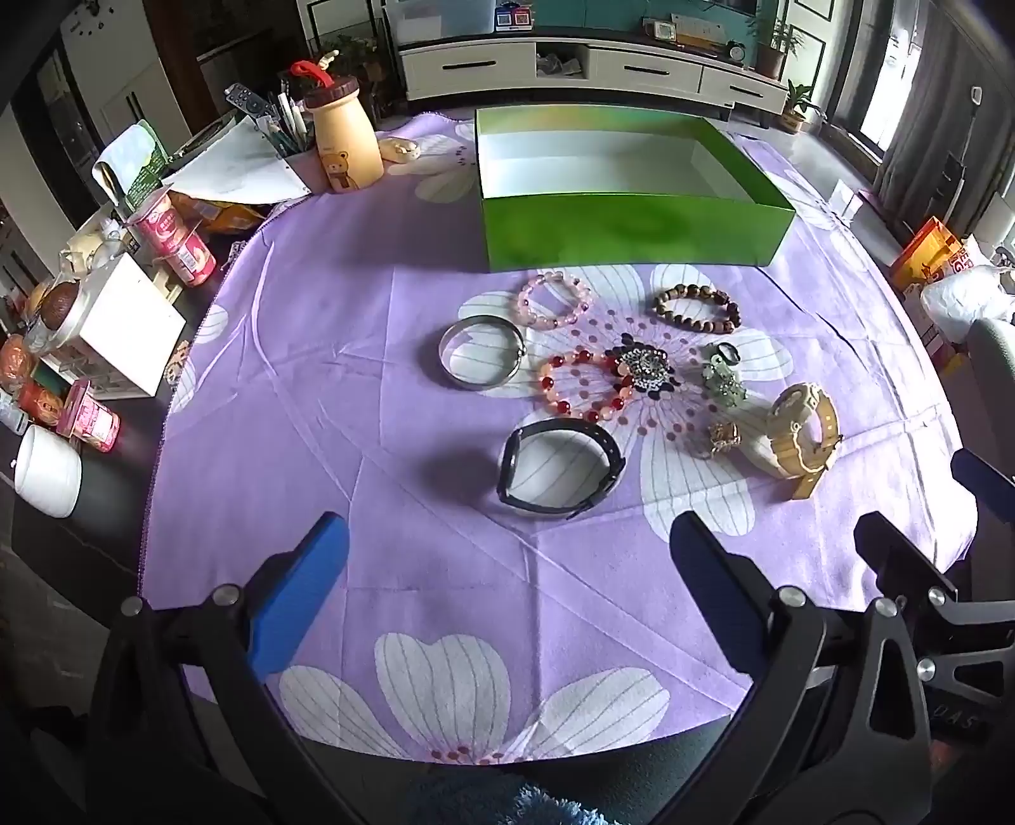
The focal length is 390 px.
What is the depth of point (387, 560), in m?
0.205
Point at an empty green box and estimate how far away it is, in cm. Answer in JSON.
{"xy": [635, 232], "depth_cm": 27.3}
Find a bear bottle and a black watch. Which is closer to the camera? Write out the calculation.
Bear bottle: pixel (343, 140), depth: about 33.2 cm
Black watch: pixel (559, 468), depth: about 22.9 cm
Comparison: 22.9 < 33.2
Closer to the camera: black watch
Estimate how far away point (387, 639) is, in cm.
18.4
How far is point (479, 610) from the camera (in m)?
0.191
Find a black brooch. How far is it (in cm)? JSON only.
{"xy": [648, 370], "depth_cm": 25.5}
